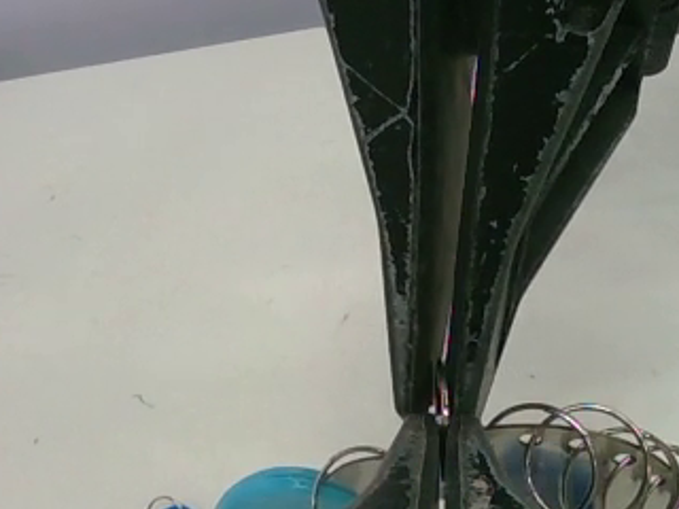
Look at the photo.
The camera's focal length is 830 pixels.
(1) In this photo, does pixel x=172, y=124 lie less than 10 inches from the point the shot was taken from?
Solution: no
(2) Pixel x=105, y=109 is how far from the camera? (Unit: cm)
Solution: around 68.8 centimetres
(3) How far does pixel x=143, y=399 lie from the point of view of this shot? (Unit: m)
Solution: around 0.434 metres
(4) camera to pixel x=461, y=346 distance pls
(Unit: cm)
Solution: around 13.9 centimetres
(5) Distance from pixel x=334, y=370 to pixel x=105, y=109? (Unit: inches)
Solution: around 14.7 inches
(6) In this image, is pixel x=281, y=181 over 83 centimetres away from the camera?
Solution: no
